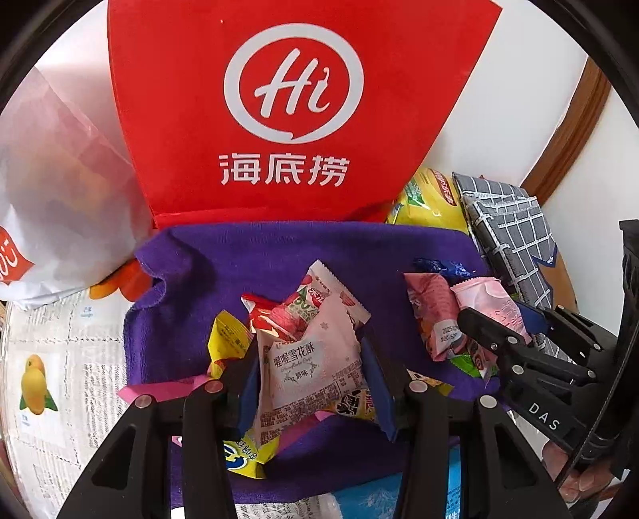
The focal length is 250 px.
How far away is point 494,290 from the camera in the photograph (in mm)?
148

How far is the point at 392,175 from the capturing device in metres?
0.18

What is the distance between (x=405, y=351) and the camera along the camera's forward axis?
19.9 centimetres

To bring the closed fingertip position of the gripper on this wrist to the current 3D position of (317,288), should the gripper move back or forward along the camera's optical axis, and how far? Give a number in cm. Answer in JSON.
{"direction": "forward", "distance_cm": 6.1}

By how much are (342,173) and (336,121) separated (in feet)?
0.15

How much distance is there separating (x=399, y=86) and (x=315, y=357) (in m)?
0.17

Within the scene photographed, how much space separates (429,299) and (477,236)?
6.45 inches

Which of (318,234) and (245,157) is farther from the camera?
(318,234)

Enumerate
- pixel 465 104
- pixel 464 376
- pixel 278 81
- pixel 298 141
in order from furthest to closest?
pixel 465 104 → pixel 464 376 → pixel 298 141 → pixel 278 81

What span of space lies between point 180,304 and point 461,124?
0.41 meters

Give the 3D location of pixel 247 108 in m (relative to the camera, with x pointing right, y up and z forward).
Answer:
(-0.041, 0.102, 0.118)

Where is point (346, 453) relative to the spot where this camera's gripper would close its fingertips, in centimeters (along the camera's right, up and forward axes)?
(2.3, -9.2, 1.4)

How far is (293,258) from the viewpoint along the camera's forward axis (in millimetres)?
221

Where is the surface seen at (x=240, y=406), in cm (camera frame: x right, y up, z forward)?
(-2.4, -4.2, 6.9)

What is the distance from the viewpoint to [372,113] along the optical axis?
0.13 m

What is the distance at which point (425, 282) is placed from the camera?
7.76 inches

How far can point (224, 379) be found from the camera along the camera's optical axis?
0.262ft

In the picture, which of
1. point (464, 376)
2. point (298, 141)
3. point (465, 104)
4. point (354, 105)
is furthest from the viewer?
point (465, 104)

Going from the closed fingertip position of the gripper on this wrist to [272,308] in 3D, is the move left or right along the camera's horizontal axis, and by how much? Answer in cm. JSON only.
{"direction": "left", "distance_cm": 3.1}

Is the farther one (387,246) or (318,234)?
(387,246)

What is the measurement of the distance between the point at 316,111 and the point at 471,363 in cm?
23.7

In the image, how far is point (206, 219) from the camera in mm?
190

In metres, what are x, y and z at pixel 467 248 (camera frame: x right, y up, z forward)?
(0.180, 0.035, 0.249)

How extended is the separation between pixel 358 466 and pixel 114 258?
0.868 feet

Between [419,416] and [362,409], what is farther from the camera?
[362,409]

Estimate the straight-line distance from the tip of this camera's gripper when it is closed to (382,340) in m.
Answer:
0.09

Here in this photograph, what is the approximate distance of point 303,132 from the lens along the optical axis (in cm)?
14.1
